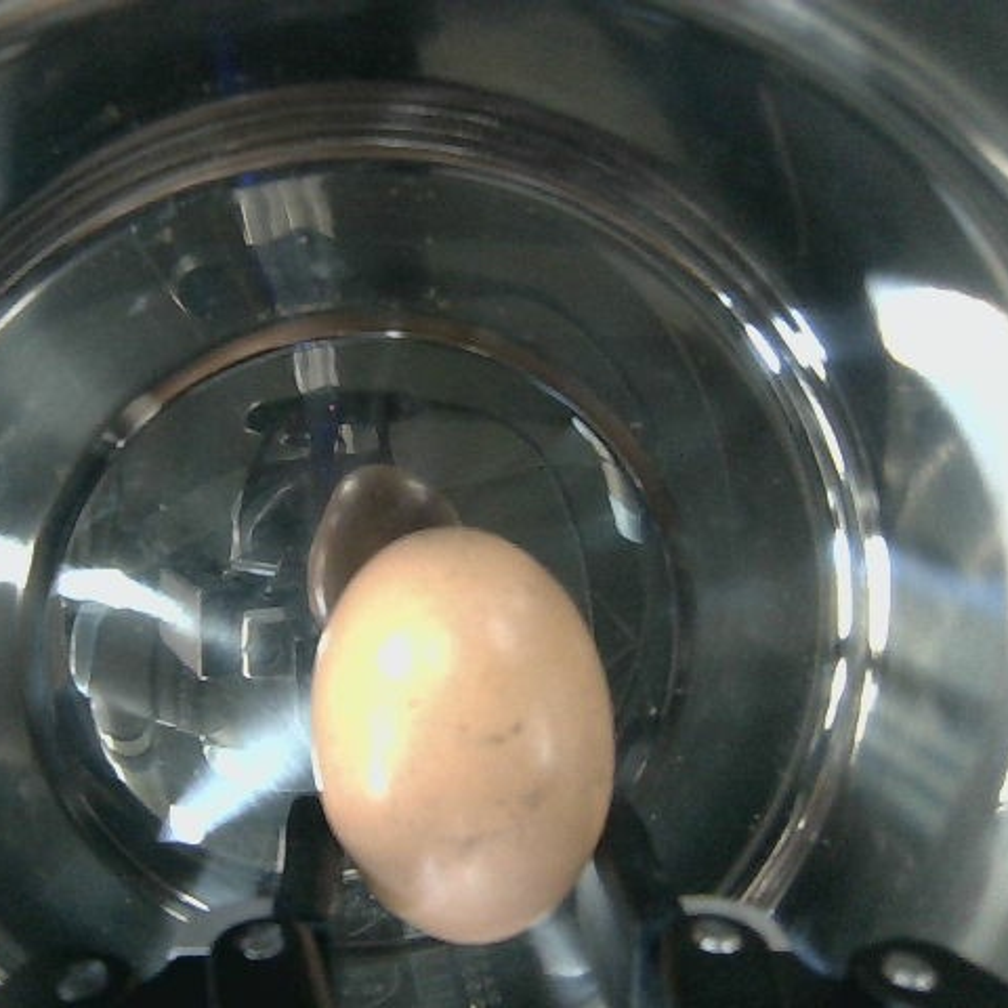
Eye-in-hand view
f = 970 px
Q: I want to know how far the tan-orange oval egg at <465, 750> is from the camera. I need it in centimetres. Round it.
A: 13
Q: How wide is the tan-orange oval egg at <465, 750> from the gripper's point of view in centimetres? Round it.
A: 4
